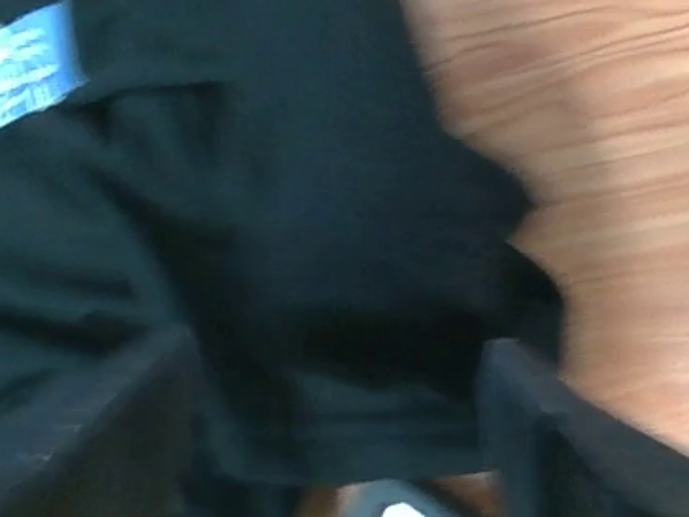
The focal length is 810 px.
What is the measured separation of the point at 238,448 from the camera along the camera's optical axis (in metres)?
0.209

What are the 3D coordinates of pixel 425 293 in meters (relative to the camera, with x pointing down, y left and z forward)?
(0.009, -0.020, 0.201)

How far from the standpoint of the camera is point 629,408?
214 millimetres

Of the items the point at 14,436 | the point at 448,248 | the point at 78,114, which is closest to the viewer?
the point at 14,436

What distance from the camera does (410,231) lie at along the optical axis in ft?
0.660

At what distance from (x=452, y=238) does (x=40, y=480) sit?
13.5 centimetres

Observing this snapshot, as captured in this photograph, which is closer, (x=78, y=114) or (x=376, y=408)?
(x=376, y=408)

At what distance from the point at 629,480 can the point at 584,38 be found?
0.573ft

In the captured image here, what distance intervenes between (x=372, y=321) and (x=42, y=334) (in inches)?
3.88

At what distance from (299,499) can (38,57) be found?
15.8cm

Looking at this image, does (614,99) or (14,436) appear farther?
(614,99)

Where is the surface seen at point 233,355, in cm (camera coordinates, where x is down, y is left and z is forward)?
(2.5, 2.8, 21.0)

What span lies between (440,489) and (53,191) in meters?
0.138

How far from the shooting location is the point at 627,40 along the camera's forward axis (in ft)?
0.726

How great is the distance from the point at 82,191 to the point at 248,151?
0.051m

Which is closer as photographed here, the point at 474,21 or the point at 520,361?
the point at 520,361

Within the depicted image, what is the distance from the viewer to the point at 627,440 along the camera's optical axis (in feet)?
0.299

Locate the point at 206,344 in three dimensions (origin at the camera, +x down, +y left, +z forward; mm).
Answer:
(22, 35, 211)

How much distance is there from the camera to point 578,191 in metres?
0.223

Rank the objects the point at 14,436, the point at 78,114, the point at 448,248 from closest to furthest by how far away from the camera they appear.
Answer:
the point at 14,436 → the point at 448,248 → the point at 78,114

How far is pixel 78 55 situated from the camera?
24.6 centimetres

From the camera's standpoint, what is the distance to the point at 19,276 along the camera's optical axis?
236 millimetres

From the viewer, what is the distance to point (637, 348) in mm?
215
